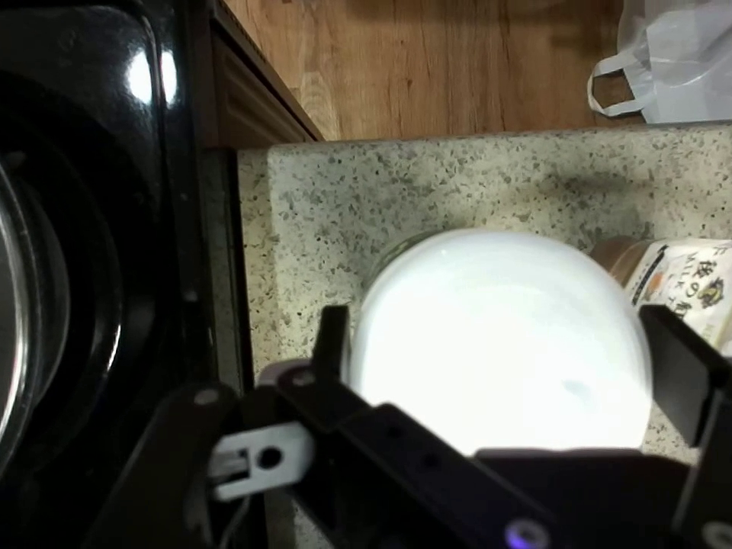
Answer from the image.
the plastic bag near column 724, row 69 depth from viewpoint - 97 centimeters
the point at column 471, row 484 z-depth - 8 centimeters
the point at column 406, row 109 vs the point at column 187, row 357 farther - the point at column 406, row 109
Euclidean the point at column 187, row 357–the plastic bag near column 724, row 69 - 107 centimeters
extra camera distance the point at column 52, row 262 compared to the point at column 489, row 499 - 22 centimeters
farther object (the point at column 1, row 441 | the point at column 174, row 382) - the point at column 174, row 382
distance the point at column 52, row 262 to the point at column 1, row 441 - 9 centimeters
